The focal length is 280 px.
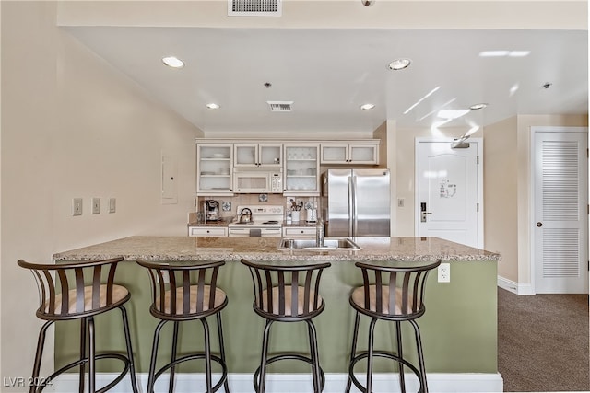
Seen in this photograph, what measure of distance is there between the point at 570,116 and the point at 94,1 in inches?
193

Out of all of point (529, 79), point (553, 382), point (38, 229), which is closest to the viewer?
point (38, 229)

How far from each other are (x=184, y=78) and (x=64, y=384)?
2317mm

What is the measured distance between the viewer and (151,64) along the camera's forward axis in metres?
2.13

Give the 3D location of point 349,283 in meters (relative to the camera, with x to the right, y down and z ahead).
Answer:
(0.36, 0.56, 1.85)

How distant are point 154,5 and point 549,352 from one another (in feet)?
12.2

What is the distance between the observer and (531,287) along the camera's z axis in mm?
3467

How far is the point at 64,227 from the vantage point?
1.77m

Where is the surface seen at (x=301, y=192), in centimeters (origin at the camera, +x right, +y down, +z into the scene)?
(10, -5, 419)

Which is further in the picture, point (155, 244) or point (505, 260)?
point (505, 260)

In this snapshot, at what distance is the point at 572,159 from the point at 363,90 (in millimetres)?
2935

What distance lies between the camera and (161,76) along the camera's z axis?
2346 mm

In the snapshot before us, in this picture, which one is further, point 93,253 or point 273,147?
point 273,147

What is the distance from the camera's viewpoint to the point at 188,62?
2.10m

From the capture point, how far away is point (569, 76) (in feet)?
7.77

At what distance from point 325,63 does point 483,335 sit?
2137 mm

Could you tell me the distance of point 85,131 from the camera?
192cm

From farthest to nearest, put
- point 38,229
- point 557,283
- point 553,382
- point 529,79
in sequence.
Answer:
point 557,283 → point 529,79 → point 553,382 → point 38,229

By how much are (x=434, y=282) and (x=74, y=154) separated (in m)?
2.47

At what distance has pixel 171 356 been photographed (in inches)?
67.2

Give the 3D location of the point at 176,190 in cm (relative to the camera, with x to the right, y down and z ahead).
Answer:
(-142, -7, 343)

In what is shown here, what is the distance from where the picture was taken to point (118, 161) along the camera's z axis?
2252 mm

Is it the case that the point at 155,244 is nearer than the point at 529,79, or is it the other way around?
the point at 155,244
